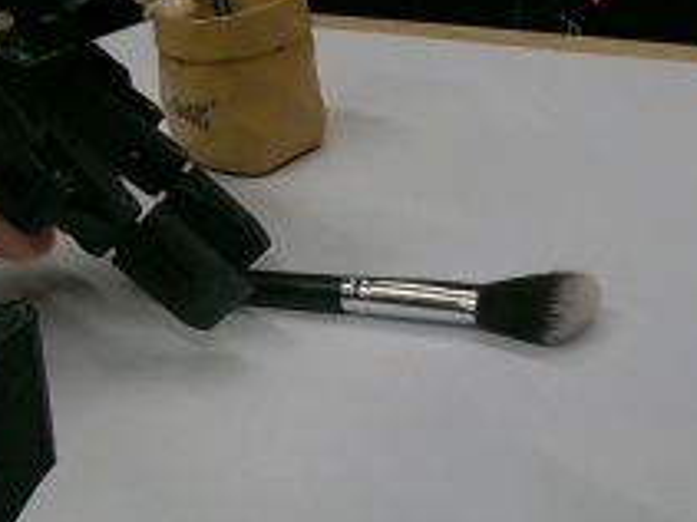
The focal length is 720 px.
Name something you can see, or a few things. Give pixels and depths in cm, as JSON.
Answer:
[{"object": "brush", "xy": [427, 298], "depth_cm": 23.0}]

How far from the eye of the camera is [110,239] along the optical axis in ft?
0.69

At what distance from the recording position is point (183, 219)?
0.23 meters

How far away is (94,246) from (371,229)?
0.12m

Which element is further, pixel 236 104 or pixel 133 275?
pixel 236 104

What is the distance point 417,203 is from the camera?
1.018 feet

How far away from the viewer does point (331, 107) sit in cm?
41.9

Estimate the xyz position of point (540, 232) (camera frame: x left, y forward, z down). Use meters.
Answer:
(-0.073, 0.278, -0.010)

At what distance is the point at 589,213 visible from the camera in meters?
0.29

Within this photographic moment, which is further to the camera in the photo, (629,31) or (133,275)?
(629,31)

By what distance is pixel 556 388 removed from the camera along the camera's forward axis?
20.4cm

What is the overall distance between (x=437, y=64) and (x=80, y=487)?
0.35 m

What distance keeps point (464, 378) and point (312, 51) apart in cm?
19.9

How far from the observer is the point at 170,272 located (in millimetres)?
223

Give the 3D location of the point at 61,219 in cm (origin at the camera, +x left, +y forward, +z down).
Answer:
(7.9, 19.7, -1.1)

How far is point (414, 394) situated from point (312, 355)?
0.04 metres

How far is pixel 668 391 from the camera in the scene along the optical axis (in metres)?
0.20

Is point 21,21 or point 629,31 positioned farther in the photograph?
point 629,31
